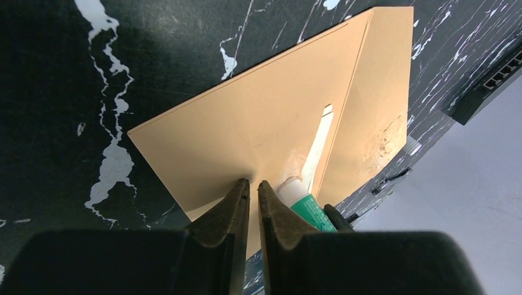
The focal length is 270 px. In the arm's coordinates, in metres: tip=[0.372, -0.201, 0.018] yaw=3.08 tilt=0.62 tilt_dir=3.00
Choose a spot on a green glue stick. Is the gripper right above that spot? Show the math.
Green glue stick: pixel (298, 199)
Spot straight below the gripper: (249, 178)
Offset right in the picture: about 0.028 m
Offset up in the picture: about -0.031 m
Picture right, in the arm's axes = (cos(yaw), sin(yaw)) = (cos(3.08), sin(3.08)) = (-0.998, 0.062)
Picture up, in the arm's axes = (-sin(yaw), cos(yaw)) = (-0.062, -0.998)
Move = offset right * picture right + offset up * picture up = 0.028 * (-0.998, 0.062) + (-0.031) * (-0.062, -0.998) = (-0.026, 0.033) m
Target = tip + move = (0.372, -0.201) + (-0.026, 0.033) = (0.346, -0.168) m
Distance to move = sqrt((-0.026)^2 + 0.033^2) = 0.042 m
Lined up (within 0.02 m)? 0.042 >= 0.02, so no
